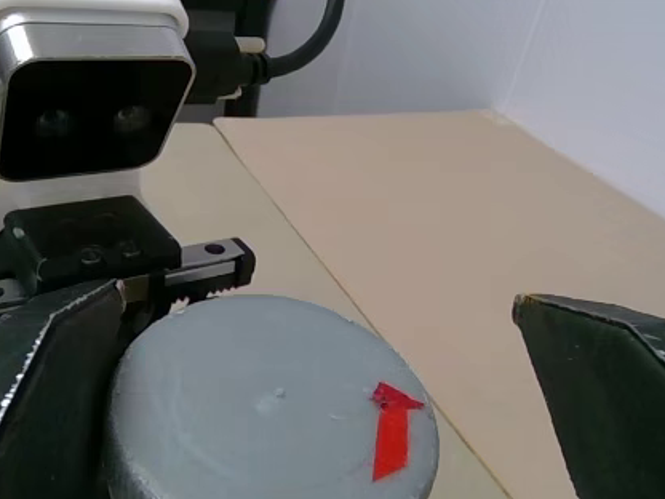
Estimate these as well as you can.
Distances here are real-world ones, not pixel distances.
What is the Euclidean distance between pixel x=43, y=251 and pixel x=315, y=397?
Estimated: 77mm.
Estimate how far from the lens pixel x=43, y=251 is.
132mm.
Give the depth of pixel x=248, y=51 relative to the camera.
I'd say 165mm.
